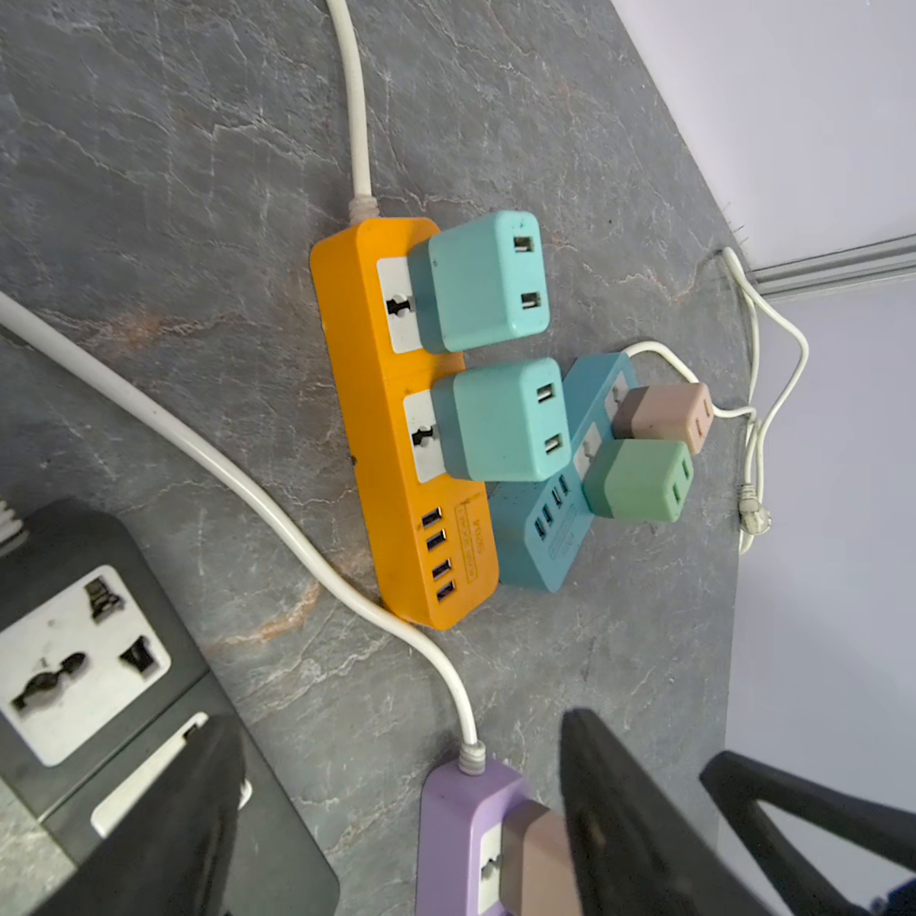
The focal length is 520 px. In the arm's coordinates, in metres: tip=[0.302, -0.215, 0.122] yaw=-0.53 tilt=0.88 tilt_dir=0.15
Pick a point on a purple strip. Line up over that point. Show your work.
Purple strip: pixel (459, 833)
Where the gripper would land: (203, 646)
Gap right in the picture: about 0.123 m
Gap up in the picture: about -0.105 m
Picture right, in the arm's axes = (cos(yaw), sin(yaw)) = (cos(-0.53), sin(-0.53)) = (0.863, -0.506)
Picture up, in the arm's axes = (-sin(yaw), cos(yaw)) = (0.506, 0.863)
Move = gap right * picture right + gap up * picture up = 0.123 * (0.863, -0.506) + (-0.105) * (0.506, 0.863) = (0.053, -0.153) m
Goal = tip + move = (0.302, -0.215) + (0.053, -0.153) = (0.355, -0.368) m
Length of the move = sqrt(0.053^2 + (-0.153)^2) = 0.162 m
Lined up before moving (within 0.02 m)? 0.162 >= 0.02, so no
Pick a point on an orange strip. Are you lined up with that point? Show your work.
Orange strip: pixel (404, 443)
Where the gripper would land: (203, 646)
Gap right in the picture: about 0.078 m
Gap up in the picture: about 0.059 m
Picture right, in the arm's axes = (cos(yaw), sin(yaw)) = (cos(-0.53), sin(-0.53)) = (0.863, -0.506)
Picture up, in the arm's axes = (-sin(yaw), cos(yaw)) = (0.506, 0.863)
Move = gap right * picture right + gap up * picture up = 0.078 * (0.863, -0.506) + 0.059 * (0.506, 0.863) = (0.097, 0.011) m
Goal = tip + move = (0.302, -0.215) + (0.097, 0.011) = (0.399, -0.204) m
Length of the move = sqrt(0.097^2 + 0.011^2) = 0.098 m
Lined up (within 0.02 m)? 0.098 >= 0.02, so no
